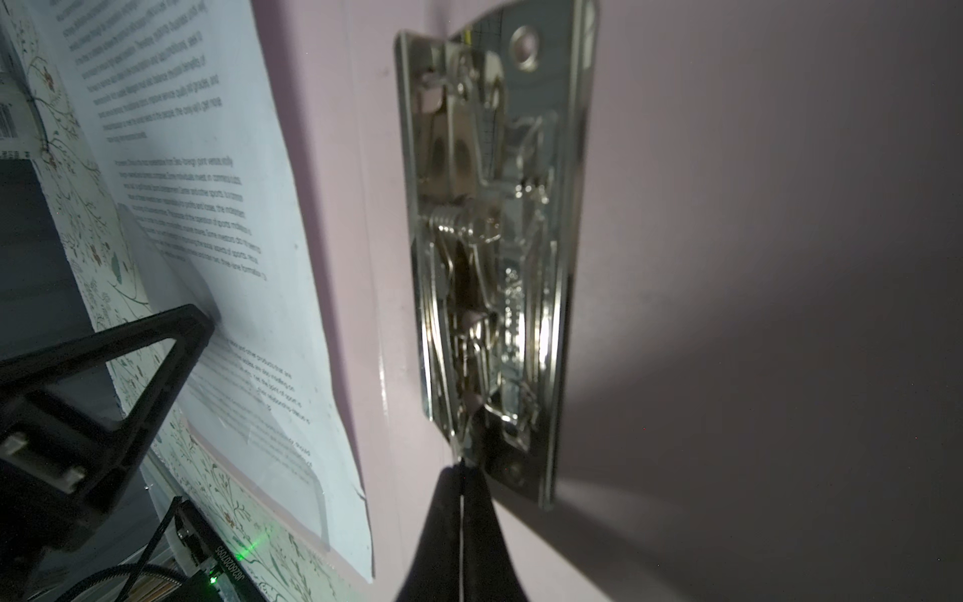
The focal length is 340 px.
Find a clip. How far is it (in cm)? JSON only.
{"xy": [490, 250], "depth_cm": 7.1}
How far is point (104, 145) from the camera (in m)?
0.189
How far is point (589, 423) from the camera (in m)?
0.072
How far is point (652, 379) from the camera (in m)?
0.063
